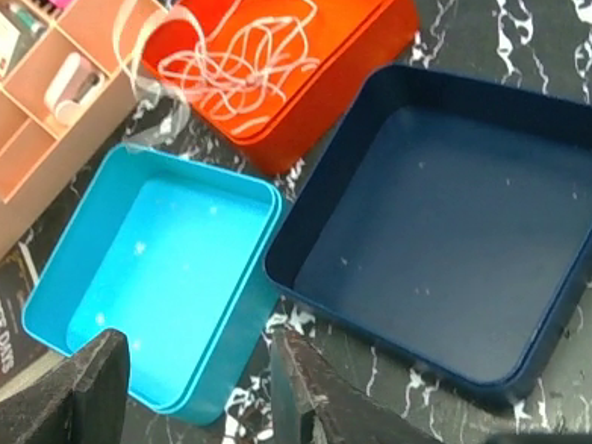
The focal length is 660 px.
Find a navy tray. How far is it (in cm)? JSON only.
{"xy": [448, 225], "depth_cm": 46.2}
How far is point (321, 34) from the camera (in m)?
0.580
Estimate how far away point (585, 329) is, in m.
0.398
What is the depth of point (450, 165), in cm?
47.7
